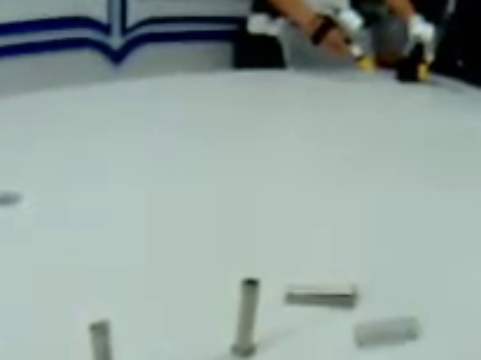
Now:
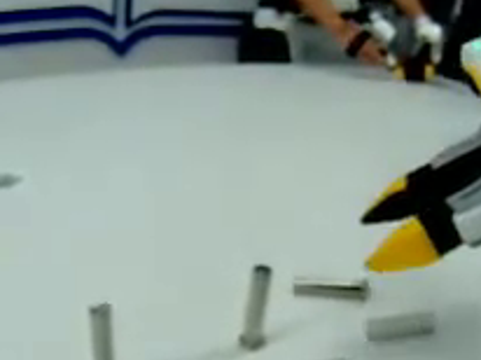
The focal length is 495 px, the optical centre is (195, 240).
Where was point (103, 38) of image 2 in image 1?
[99, 47]
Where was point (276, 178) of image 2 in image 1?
[269, 187]
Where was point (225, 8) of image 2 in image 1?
[219, 13]
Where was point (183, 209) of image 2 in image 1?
[178, 221]
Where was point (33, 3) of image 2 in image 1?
[29, 15]
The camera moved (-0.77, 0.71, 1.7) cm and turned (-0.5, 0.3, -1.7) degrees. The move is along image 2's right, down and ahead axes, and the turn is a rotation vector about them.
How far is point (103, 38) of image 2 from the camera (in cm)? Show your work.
In image 1: (99, 47)
Lens distortion: too large to triangulate
Depth ~ 219.8 cm
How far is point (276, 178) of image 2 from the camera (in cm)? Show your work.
In image 1: (269, 187)
Lens distortion: small
Corrected for the turn = (269, 187) rotated by (0.5, -0.3, 1.7) degrees = (268, 185)
Parallax in x = 268 - 276 = -8 px, too small to triangulate
Depth ~ 57.7 cm
